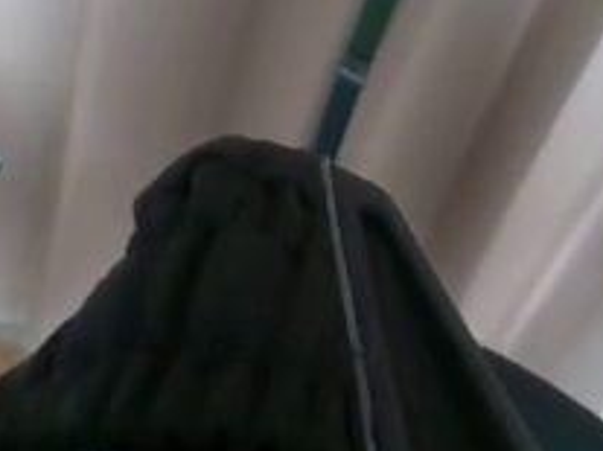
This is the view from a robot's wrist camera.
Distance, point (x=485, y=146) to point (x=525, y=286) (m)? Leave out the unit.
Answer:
0.161
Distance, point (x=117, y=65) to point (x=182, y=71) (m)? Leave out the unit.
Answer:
0.066
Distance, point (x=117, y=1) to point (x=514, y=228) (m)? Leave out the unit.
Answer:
0.423
